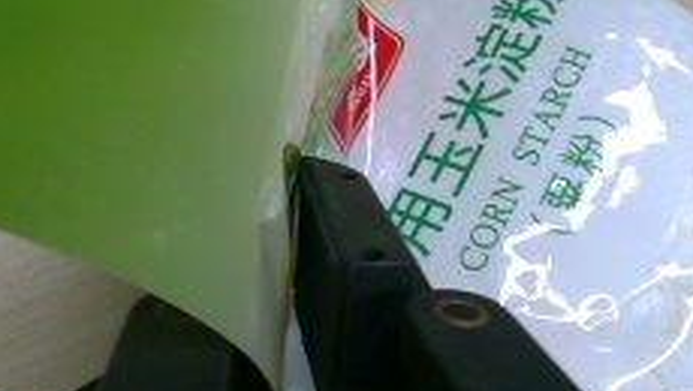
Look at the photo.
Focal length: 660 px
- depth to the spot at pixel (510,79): 139 millimeters
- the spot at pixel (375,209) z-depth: 93 millimeters
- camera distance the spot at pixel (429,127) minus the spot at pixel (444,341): 65 millimeters
